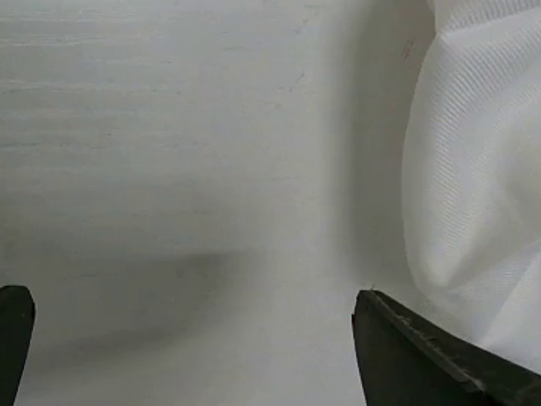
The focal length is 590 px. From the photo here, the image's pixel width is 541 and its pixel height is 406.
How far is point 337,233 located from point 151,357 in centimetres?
7.6

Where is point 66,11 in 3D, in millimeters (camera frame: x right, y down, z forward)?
(-45, -42, 129)

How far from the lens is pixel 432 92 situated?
16.0 centimetres

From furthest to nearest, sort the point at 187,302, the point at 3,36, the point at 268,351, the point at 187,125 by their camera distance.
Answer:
the point at 268,351
the point at 187,302
the point at 187,125
the point at 3,36

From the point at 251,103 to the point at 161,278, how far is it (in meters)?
0.058

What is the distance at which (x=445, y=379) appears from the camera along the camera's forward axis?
0.305 feet

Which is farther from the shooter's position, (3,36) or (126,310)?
(126,310)

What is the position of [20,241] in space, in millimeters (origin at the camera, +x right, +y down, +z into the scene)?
(-64, 10, 146)

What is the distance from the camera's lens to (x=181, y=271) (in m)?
0.178

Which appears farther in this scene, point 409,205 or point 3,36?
point 409,205

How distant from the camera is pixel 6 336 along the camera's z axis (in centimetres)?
12.7

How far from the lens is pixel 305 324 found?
0.724ft

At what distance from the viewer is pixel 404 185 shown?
178mm

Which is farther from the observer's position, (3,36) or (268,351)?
(268,351)

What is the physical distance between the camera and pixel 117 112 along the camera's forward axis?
0.145 m

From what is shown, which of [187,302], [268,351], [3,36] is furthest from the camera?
[268,351]

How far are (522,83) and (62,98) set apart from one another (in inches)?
4.93

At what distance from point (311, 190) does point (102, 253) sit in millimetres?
70

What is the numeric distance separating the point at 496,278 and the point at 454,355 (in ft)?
0.320

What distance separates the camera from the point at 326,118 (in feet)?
0.597

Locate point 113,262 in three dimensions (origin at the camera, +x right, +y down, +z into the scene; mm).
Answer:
(-45, 17, 164)

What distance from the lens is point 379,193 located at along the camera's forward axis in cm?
20.9
